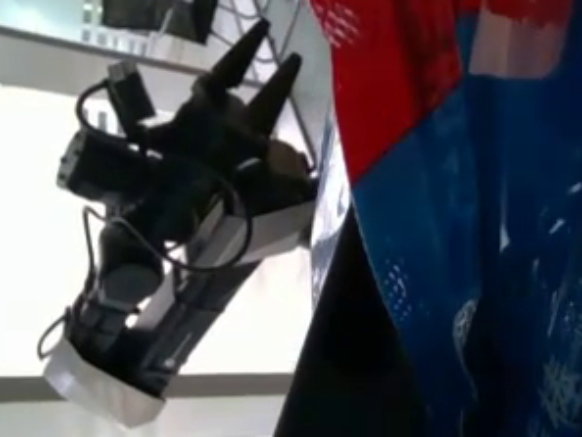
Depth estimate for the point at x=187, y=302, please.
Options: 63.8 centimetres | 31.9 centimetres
63.8 centimetres

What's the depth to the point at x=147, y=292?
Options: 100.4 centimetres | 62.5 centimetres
62.5 centimetres

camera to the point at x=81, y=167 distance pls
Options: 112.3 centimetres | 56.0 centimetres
56.0 centimetres

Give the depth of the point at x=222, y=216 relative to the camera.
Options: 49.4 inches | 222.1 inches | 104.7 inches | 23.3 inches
23.3 inches

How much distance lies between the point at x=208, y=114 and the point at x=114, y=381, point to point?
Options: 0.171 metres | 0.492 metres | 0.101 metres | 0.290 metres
0.290 metres

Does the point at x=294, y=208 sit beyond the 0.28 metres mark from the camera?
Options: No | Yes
Yes

